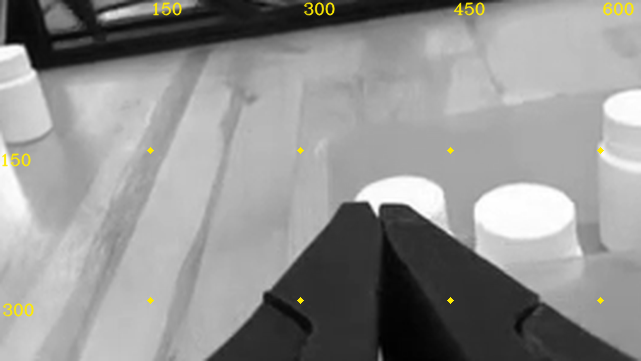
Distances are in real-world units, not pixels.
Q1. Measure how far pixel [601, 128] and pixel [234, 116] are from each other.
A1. Approx. 294 mm.

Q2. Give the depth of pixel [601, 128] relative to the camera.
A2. Approx. 364 mm.

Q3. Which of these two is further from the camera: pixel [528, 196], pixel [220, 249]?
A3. Pixel [220, 249].

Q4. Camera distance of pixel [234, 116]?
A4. Approx. 582 mm.

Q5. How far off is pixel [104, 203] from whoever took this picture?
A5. Approx. 496 mm.

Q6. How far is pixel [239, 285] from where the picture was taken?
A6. Approx. 396 mm.

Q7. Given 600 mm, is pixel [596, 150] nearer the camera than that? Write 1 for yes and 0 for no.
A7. 1

